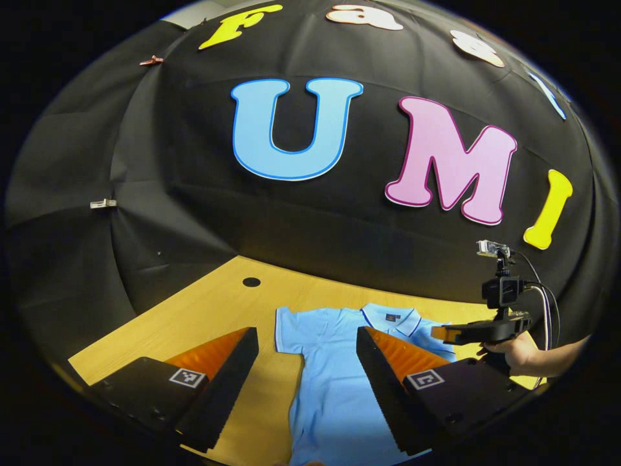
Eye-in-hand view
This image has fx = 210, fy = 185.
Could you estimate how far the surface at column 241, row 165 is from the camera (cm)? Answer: Roughly 49.3 cm from the viewpoint.
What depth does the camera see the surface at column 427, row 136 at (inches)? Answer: Looks like 14.3 in.
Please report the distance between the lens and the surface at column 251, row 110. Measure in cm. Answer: Estimated at 42.3 cm.
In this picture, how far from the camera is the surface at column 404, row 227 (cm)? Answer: That's 47.8 cm.
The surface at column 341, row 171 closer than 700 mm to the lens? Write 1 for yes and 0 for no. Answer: 1
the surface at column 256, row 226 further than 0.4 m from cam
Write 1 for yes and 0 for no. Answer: 1
